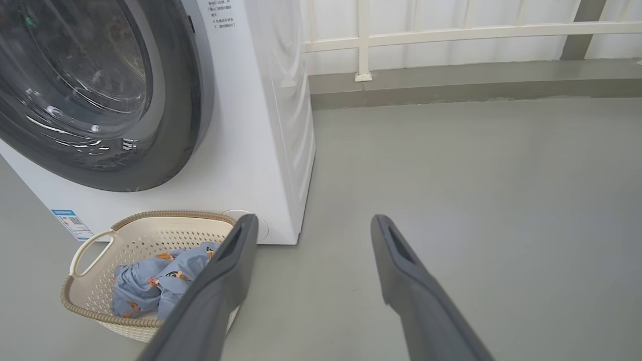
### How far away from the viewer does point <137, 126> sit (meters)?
0.447

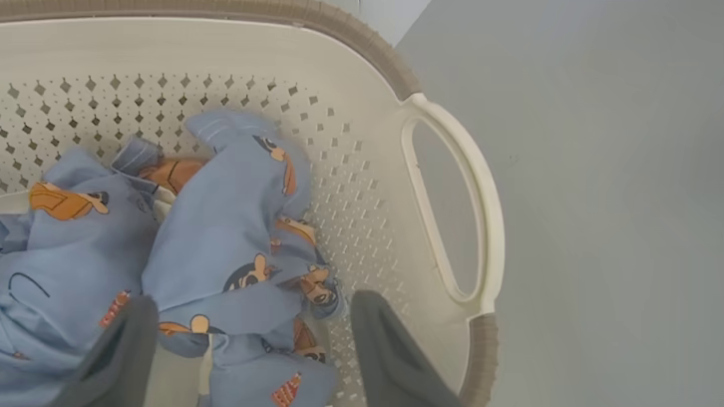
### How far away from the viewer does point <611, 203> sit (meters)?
0.444

